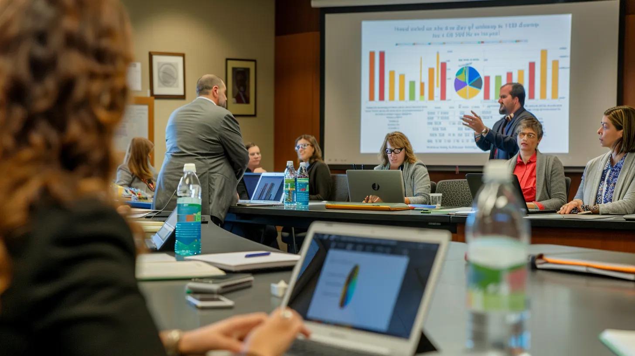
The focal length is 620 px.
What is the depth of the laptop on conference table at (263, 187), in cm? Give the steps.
Edge pixels: (238, 200), (283, 200)
Physical size ≈ 34.1 cm
Size in the image = 283 - 238 = 45 px
Depth = focal length × physical size / size in the image = 620 × 34.1 / 45 = 469.8 cm
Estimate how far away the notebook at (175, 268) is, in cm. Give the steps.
Edge pixels: (135, 273), (225, 273)
Physical size ≈ 23.2 cm
Size in the image = 225 - 135 = 90 px
Depth = focal length × physical size / size in the image = 620 × 23.2 / 90 = 159.8 cm
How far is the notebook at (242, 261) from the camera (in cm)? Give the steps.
Edge pixels: (185, 260), (298, 255)
Physical size ≈ 31.1 cm
Size in the image = √((298 - 185)² + (260 - 255)²) = 113 px
Depth = focal length × physical size / size in the image = 620 × 31.1 / 113 = 170.6 cm
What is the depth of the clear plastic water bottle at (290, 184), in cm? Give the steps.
Edge pixels: (290, 160), (289, 207)
Physical size ≈ 32.7 cm
Size in the image = √((290 - 289)² + (207 - 160)²) = 47 px
Depth = focal length × physical size / size in the image = 620 × 32.7 / 47 = 431.4 cm
